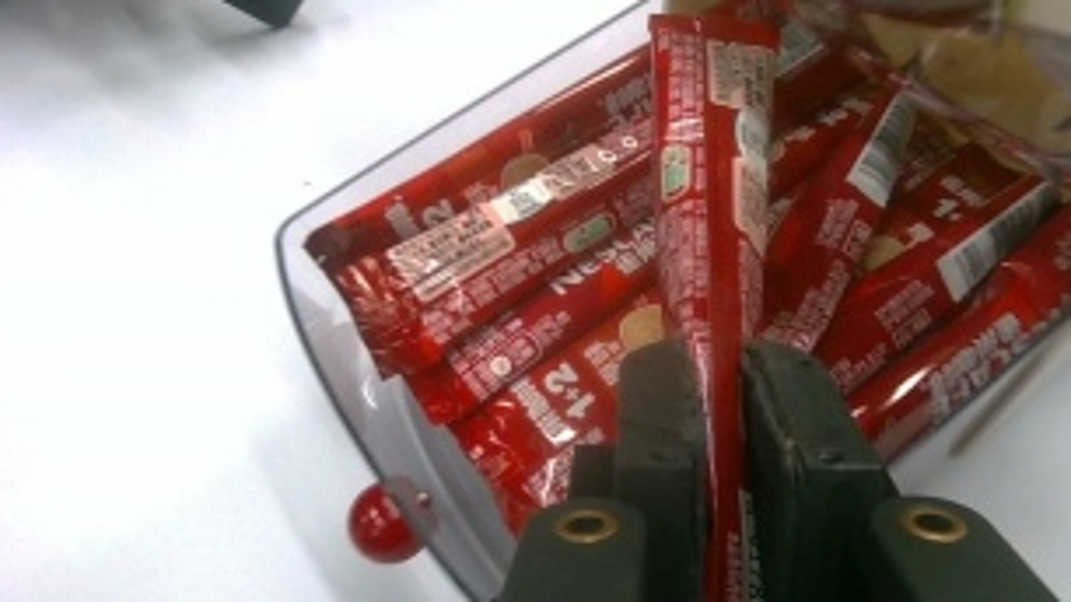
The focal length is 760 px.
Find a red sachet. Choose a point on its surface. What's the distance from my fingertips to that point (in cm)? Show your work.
Where the fingertips would meet: at (702, 394), depth ≈ 11.2 cm
Red sachet: at (1058, 267), depth ≈ 14.9 cm
Forward = object depth - fingertip depth = 14.9 - 11.2 = 3.7 cm
Right of the fingertips ≈ 7.3 cm
Down from the fingertips ≈ -2.3 cm
Total distance = √(forward² + right² + down²) = √(3.7² + 7.3² + (-2.3)²) = 8.5 cm
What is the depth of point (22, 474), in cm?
19.1
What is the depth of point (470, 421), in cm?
17.1
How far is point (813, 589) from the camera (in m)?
0.077
